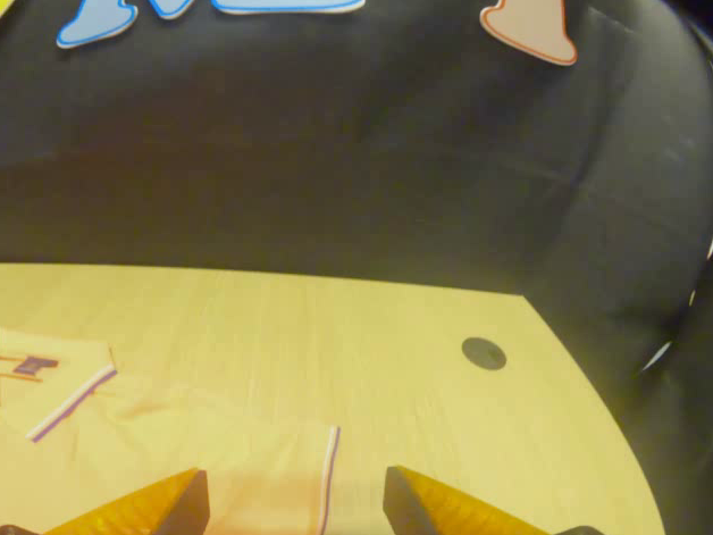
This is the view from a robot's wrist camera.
Straight-line distance, the tabletop @ (483,352) to the sleeve @ (279,506): twenty-nine centimetres.
As far as I can tell, the spot at pixel (142,127) is thirty-five centimetres from the camera.
Measured from the camera, the pale orange polo shirt @ (25,451) is fifteen centimetres away.
The range from the camera to the sleeve @ (279,506) is eighteen centimetres.
Depth-wise, of the tabletop @ (483,352) and the spot at pixel (129,464), the nearer is the spot at pixel (129,464).
